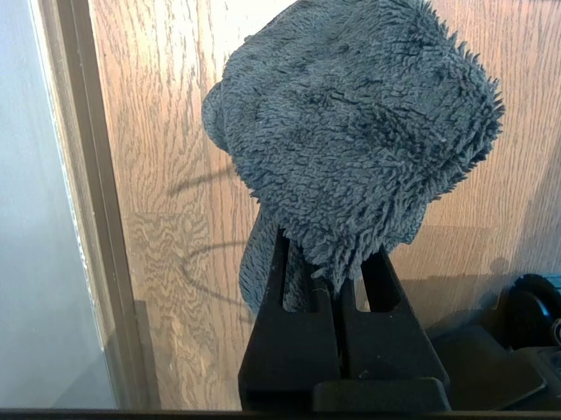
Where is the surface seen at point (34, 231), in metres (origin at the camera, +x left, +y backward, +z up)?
(0.235, -0.368, -0.021)

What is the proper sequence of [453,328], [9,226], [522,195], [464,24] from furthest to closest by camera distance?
[453,328] > [522,195] > [464,24] > [9,226]

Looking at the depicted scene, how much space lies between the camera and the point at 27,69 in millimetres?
345

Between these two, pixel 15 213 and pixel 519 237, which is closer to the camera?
pixel 15 213

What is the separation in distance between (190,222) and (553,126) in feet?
1.550

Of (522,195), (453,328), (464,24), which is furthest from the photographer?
(453,328)

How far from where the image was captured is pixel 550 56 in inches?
16.69

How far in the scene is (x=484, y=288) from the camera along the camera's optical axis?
547 mm

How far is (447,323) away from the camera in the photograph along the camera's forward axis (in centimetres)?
57.1

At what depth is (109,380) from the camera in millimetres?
530

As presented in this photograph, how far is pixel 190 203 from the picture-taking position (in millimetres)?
505

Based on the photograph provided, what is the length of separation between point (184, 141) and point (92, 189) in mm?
119

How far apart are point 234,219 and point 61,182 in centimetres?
20.5

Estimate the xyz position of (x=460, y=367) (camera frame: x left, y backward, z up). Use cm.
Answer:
(-20.8, -43.3, -18.3)

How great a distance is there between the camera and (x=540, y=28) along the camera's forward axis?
16.25 inches

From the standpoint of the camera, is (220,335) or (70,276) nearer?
(70,276)

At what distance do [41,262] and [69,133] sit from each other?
13.3cm

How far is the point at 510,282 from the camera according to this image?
54.2 centimetres

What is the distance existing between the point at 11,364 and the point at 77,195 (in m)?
0.175

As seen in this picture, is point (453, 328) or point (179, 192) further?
point (453, 328)

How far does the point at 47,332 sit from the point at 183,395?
0.314 m

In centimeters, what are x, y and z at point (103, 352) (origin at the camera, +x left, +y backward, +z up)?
(23.6, -51.0, -19.1)

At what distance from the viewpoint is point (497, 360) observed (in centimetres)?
39.5
